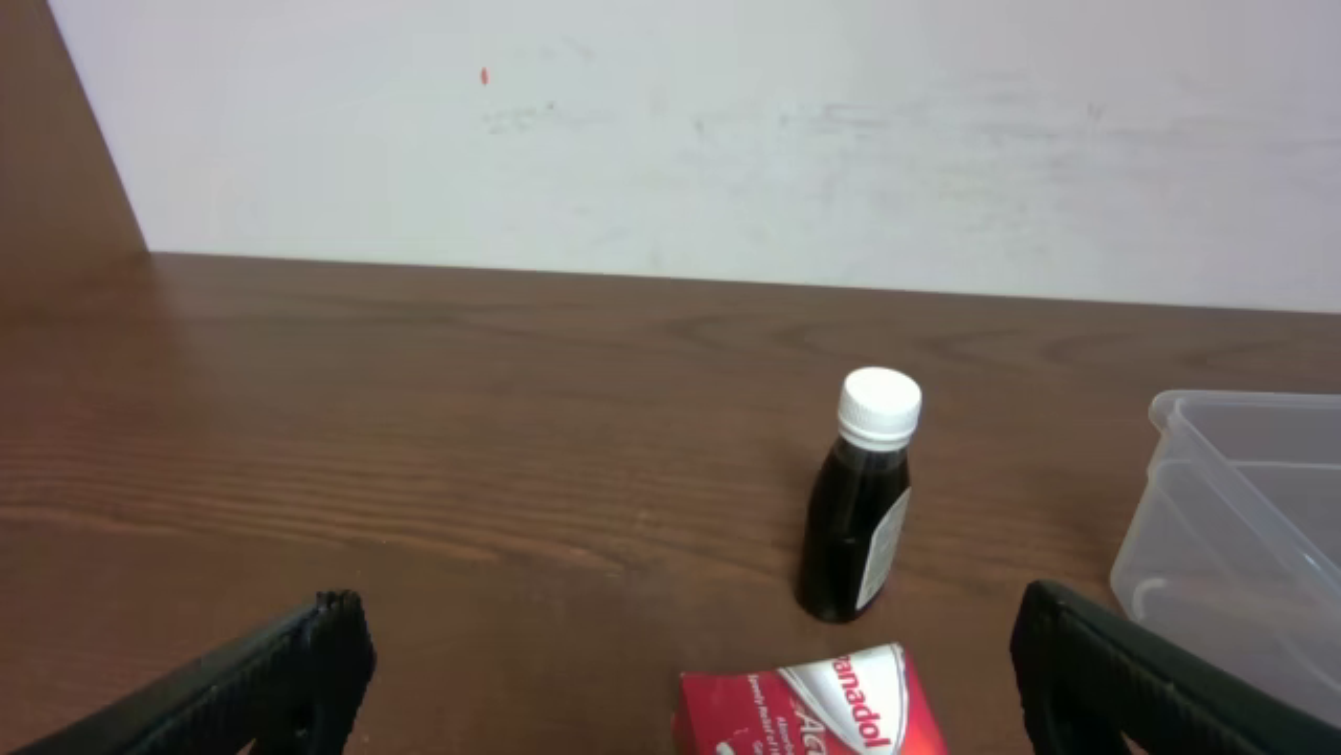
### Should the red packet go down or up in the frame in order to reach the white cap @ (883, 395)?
up

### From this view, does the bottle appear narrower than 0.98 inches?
no

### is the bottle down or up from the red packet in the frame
up

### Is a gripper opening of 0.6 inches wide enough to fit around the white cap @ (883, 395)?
no

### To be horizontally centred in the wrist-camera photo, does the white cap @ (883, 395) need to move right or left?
left

